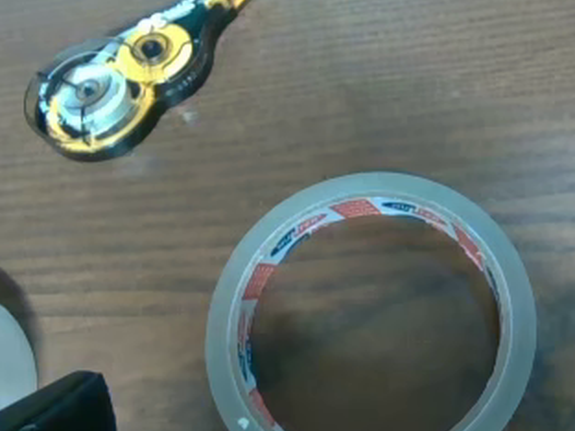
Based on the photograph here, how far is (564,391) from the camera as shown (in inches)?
6.21

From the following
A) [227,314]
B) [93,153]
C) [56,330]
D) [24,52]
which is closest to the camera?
[227,314]

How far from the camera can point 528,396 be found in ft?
0.524

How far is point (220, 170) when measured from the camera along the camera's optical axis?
0.218 metres

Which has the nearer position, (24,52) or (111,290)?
(111,290)

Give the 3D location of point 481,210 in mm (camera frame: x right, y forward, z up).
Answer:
(58, 173, 1)

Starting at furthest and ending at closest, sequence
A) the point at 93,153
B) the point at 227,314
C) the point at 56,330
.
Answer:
1. the point at 93,153
2. the point at 56,330
3. the point at 227,314

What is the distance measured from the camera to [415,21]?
0.225m

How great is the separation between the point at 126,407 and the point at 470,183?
127 millimetres

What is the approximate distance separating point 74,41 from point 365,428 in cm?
19.6

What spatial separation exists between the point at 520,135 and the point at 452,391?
8.8 centimetres

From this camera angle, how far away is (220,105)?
230mm

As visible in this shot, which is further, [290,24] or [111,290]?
[290,24]

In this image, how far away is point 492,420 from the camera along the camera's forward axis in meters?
0.151

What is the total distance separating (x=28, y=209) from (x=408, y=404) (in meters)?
0.151

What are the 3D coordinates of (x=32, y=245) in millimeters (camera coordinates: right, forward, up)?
(-87, 223, -10)

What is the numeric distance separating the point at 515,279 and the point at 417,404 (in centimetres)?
4.5

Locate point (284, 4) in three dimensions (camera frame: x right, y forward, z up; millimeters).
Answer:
(-1, 244, 86)

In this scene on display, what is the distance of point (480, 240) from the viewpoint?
169 millimetres

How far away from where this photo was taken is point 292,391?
17.8cm

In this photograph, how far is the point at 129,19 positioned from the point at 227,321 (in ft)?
0.483

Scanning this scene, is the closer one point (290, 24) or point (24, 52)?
point (290, 24)

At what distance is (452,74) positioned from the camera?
0.211 metres
